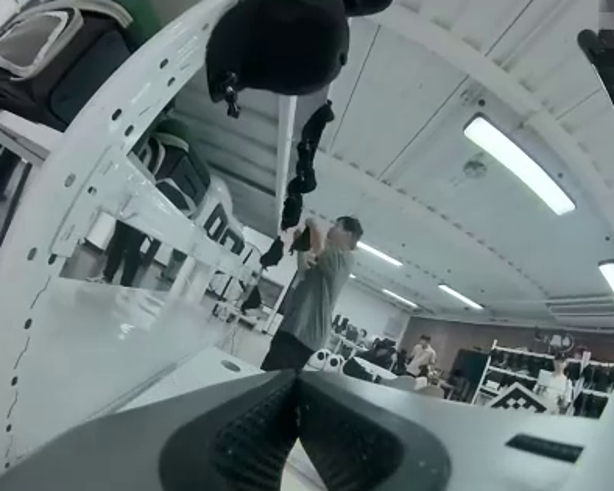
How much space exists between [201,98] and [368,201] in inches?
120.43

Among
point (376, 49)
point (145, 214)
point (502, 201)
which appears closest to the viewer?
point (145, 214)

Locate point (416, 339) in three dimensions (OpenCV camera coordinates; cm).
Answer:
(251.5, 210.9, 487.2)

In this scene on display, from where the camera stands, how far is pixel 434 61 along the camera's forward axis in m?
1.360

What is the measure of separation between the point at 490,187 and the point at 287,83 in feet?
8.966

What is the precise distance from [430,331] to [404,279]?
1.575m

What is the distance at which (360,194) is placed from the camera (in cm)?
336.3

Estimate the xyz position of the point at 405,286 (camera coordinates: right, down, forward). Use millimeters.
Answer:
(2136, 862, 4831)

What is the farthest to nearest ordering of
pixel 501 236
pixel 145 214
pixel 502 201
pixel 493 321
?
pixel 493 321 → pixel 501 236 → pixel 502 201 → pixel 145 214

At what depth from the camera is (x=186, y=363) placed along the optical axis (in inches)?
17.63

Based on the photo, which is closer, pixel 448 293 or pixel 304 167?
pixel 304 167

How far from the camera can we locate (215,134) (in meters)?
0.855

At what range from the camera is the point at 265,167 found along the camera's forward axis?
943mm

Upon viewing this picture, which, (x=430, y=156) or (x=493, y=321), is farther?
(x=493, y=321)

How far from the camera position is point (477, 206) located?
2450 millimetres

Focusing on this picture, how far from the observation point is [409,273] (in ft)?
14.901

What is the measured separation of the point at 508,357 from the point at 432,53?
5239 mm

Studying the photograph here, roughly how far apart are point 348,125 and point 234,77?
2427 mm

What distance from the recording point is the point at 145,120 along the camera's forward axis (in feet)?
0.543

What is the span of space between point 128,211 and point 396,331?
5.462 meters

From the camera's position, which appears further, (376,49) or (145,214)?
(376,49)

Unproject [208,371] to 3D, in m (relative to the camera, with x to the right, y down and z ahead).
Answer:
(-0.223, 0.285, 0.464)

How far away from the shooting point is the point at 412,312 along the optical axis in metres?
5.071
